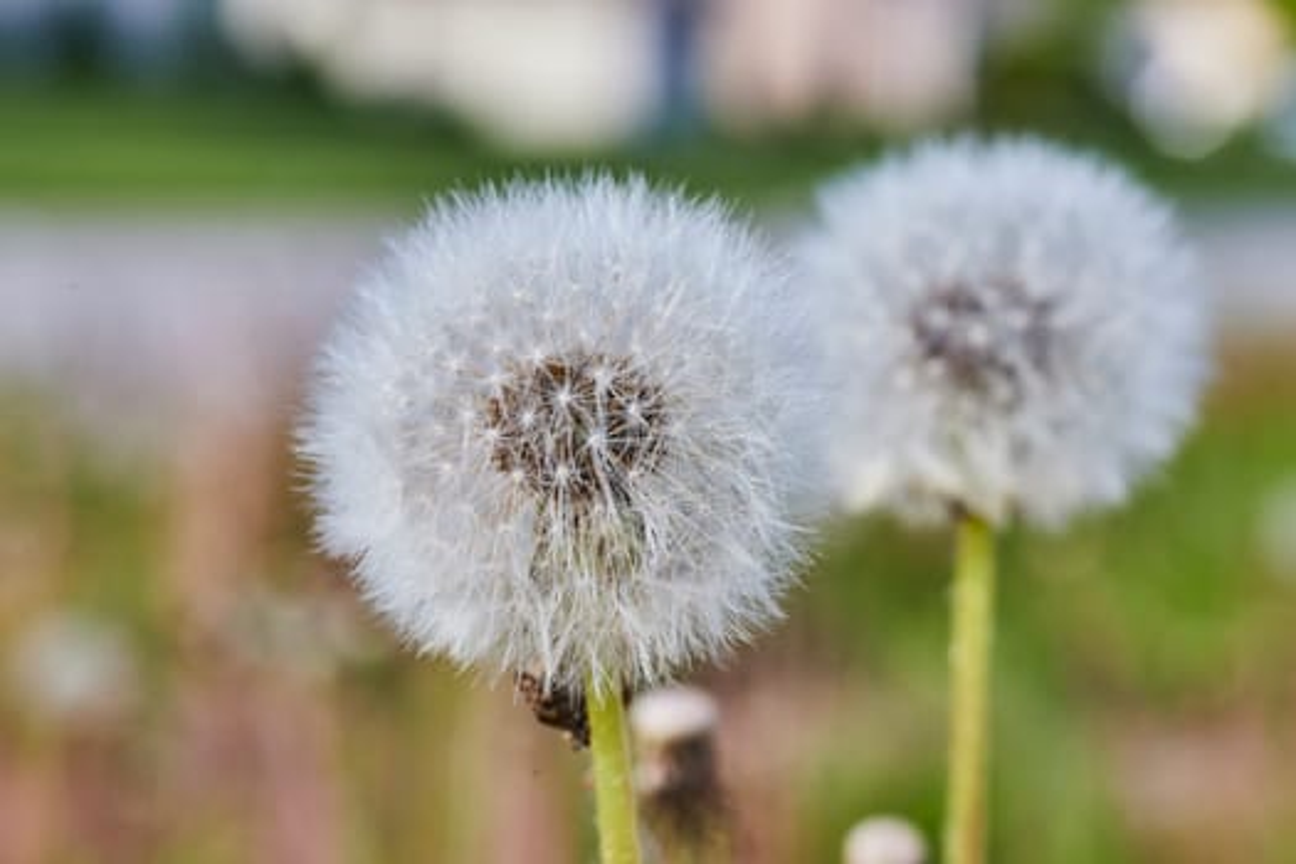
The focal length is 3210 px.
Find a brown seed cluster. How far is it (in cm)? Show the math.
Pixel: (576, 425)
Edges: (487, 425), (662, 428)
Apparent span = √((662 − 487)² + (428 − 425)²) = 175 px
Real span ≈ 1.5 cm
Distance = focal length × real span ÷ apparent span = 3210 × 1.5 ÷ 175 = 27.5 cm
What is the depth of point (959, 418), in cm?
34.9
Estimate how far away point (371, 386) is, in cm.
27.6
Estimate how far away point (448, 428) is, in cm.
27.0
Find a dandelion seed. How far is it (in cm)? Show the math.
Pixel: (569, 435)
Edges: (445, 652), (692, 203)
Apparent span = √((692 − 445)² + (652 − 203)²) = 512 px
Real span ≈ 4.3 cm
Distance = focal length × real span ÷ apparent span = 3210 × 4.3 ÷ 512 = 27.0 cm
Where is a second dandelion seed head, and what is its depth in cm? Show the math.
Pixel: (1003, 332)
Edges: (825, 188), (1166, 455)
Apparent span = √((1166 − 825)² + (455 − 188)²) = 433 px
Real span ≈ 4.8 cm
Distance = focal length × real span ÷ apparent span = 3210 × 4.8 ÷ 433 = 35.6 cm
